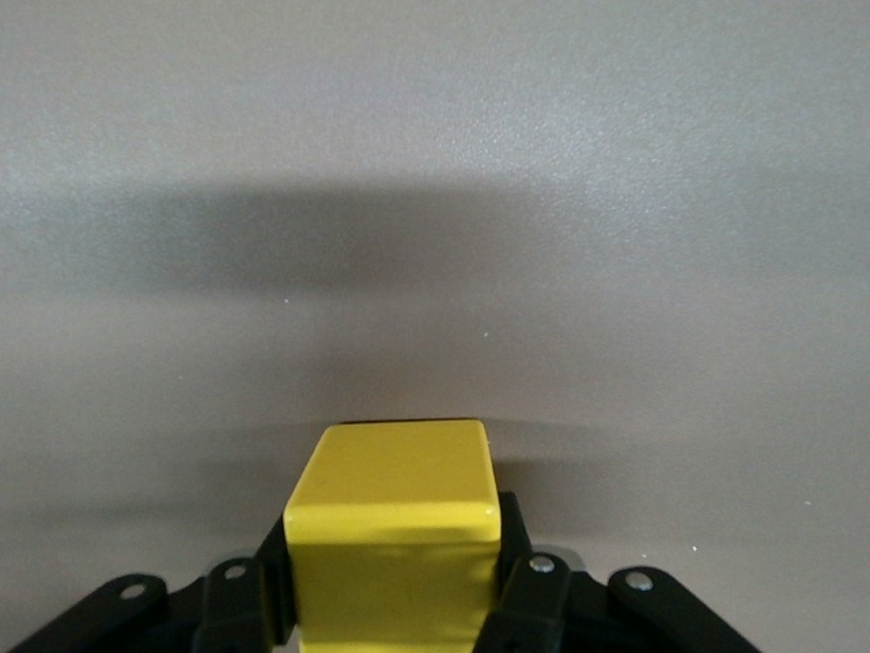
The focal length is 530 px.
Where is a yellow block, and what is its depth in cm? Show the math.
Pixel: (394, 520)
Opposite edges: (287, 536), (499, 536)
Apparent span = 499 - 287 = 212 px
Real span ≈ 4.8 cm
Depth = focal length × real span / apparent span = 530 × 4.8 / 212 = 12.0 cm
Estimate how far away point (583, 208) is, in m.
0.15
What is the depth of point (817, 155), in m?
0.14
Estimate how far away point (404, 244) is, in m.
0.15
